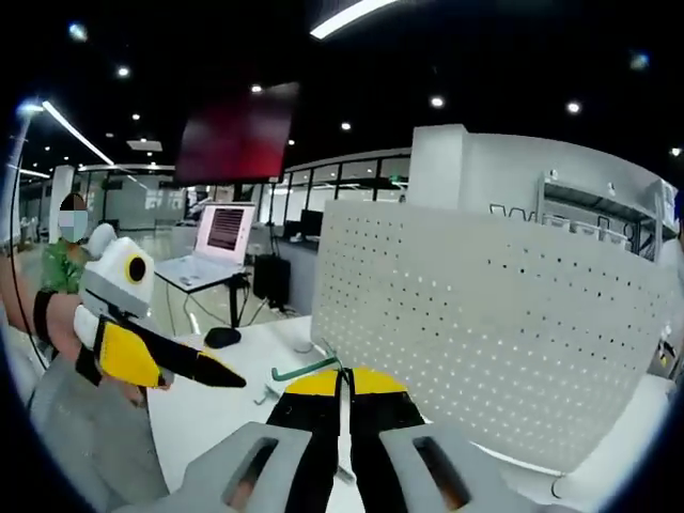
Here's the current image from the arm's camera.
So how far away from us is the open laptop at (219, 242) in this picture? -> 2.6 feet
Distance between the open laptop at (219, 242) and the desk at (214, 412) please -> 2.2 feet
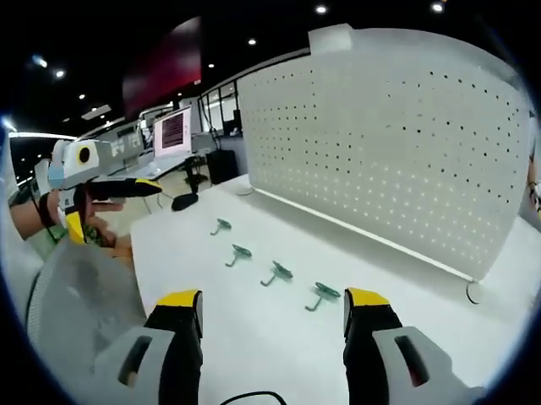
So how far away from us is point (393, 132) in this picture? -> 0.7 feet
Distance between the perforated mounting plate at (397, 143) and the white worktop at (254, 337) please -> 1.2 feet
